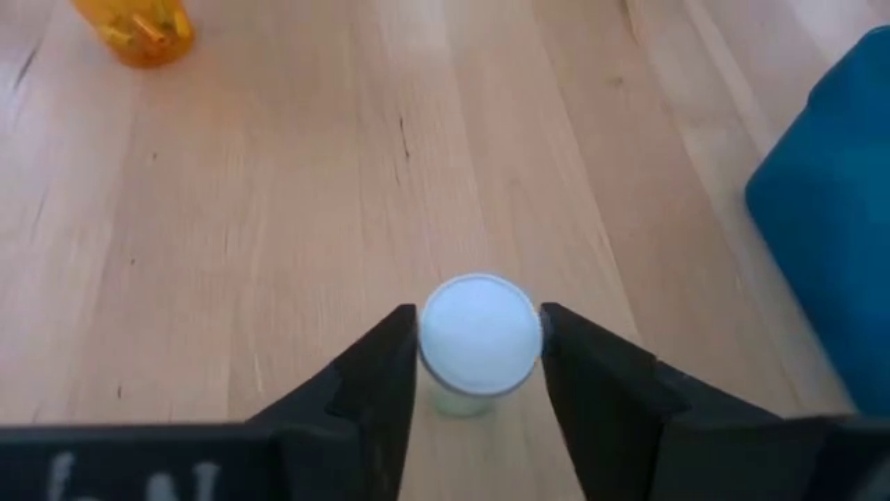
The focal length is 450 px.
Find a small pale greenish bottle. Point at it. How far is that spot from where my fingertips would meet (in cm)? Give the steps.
Where the fingertips would meet: pixel (488, 328), depth ≈ 10.9 cm
Small pale greenish bottle: pixel (480, 341), depth ≈ 9.3 cm
Ahead = object depth − fingertip depth = 9.3 − 10.9 = -1.6 cm
Right of the fingertips ≈ -0.3 cm
Down from the fingertips ≈ 0.0 cm
Distance = √(ahead² + right² + down²) = √((-1.6)² + (-0.3)² + 0.0²) = 1.6 cm
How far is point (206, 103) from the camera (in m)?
0.20
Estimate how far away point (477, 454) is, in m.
0.14
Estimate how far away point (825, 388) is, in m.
0.15
